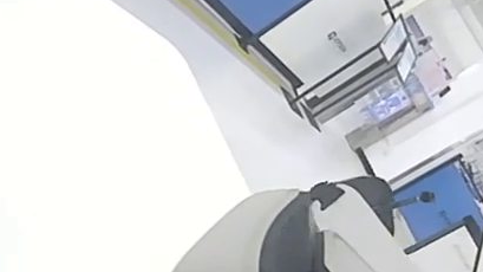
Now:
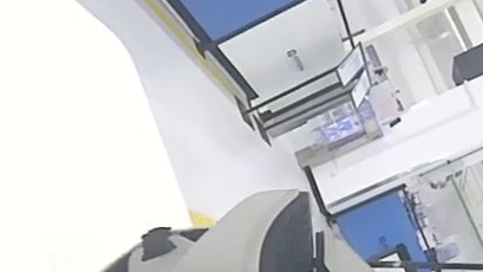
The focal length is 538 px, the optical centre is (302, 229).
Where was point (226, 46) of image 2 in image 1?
[267, 38]
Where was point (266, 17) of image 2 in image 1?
[303, 2]
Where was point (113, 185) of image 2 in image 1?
[187, 186]
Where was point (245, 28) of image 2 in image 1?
[283, 17]
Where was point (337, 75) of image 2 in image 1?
[380, 51]
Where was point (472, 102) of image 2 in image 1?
out of view
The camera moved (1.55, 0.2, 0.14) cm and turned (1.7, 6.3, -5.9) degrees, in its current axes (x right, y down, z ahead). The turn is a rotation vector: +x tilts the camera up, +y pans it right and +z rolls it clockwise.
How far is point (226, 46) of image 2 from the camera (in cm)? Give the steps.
In image 1: (267, 38)
Lens distortion: small
Without the rotation = (267, 38) rotated by (-1.7, -6.3, 5.9) degrees = (227, 48)
Disparity in y = 48 - 46 = 2 px, too small to triangulate
Estimated depth ≈ 342.3 cm
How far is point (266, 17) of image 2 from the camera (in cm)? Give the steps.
In image 1: (303, 2)
Lens distortion: small
Without the rotation = (303, 2) rotated by (-1.7, -6.3, 5.9) degrees = (266, 18)
Disparity in y = 18 - 17 = 1 px, too small to triangulate
Estimated depth ≈ 326.9 cm
